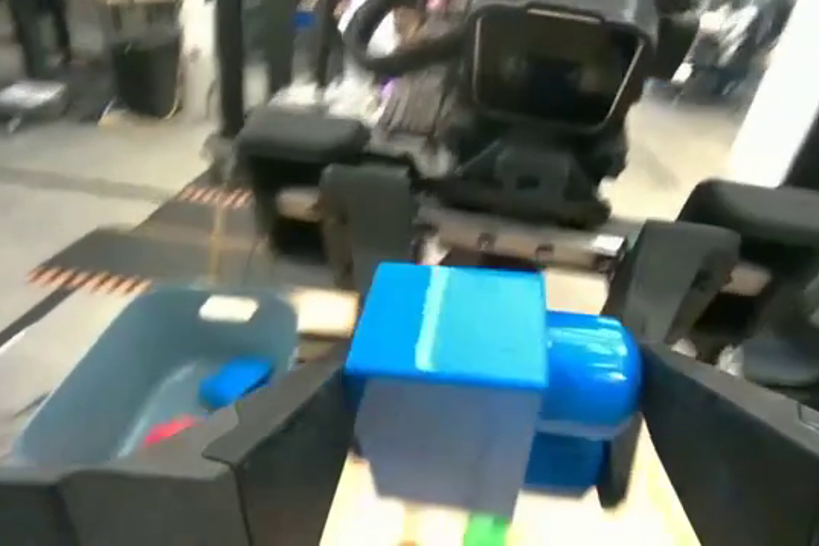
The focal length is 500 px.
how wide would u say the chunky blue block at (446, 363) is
The breadth of the chunky blue block at (446, 363) is about 3.5 cm.
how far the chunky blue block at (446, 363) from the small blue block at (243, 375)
A straight line from the chunky blue block at (446, 363) to the small blue block at (243, 375) would be 57.6 cm long.
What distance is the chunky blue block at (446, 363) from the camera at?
The distance between the lens and the chunky blue block at (446, 363) is 8.8 cm.
